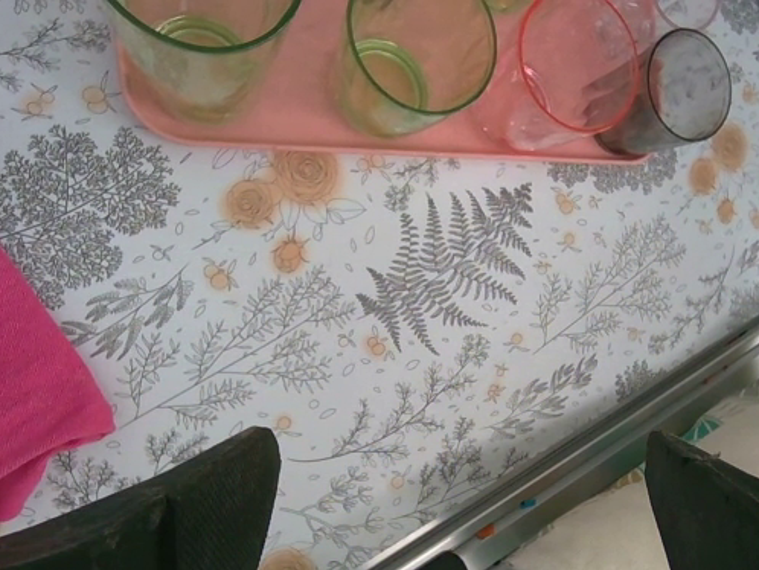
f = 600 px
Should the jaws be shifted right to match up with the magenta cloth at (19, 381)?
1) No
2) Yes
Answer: 1
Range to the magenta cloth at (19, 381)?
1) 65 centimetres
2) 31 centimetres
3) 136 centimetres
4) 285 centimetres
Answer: 2
